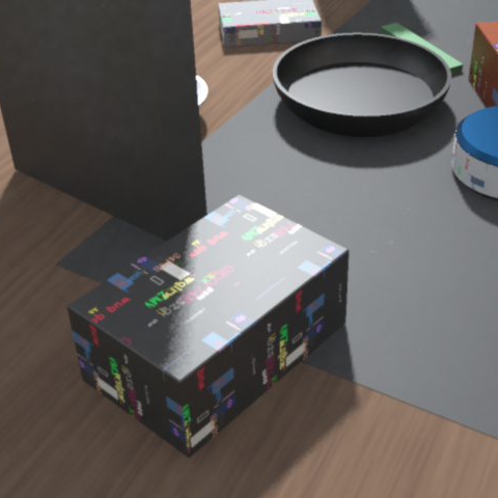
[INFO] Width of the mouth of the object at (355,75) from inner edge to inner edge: 5.5 inches
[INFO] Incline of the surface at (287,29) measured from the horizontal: 90 deg
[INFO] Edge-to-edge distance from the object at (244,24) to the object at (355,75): 2.0 inches
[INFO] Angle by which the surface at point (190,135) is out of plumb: 0 deg
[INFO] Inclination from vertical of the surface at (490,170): 0 deg
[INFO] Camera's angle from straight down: 52 deg
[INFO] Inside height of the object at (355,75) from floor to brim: 0.9 inches
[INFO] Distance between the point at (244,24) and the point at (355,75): 4.9 inches
